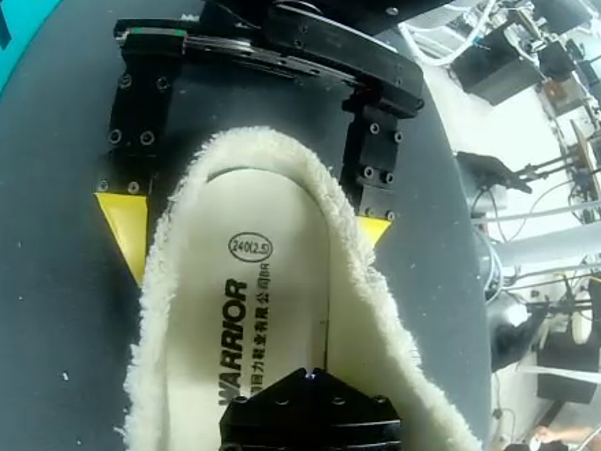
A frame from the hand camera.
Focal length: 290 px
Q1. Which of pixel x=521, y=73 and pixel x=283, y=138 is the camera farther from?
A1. pixel x=521, y=73

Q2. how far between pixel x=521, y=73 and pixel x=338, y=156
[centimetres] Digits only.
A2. 209.0

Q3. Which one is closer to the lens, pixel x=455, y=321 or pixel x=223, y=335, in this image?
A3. pixel x=223, y=335

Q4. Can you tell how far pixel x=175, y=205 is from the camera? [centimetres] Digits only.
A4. 8.8

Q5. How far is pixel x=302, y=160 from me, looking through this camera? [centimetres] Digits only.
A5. 10.7

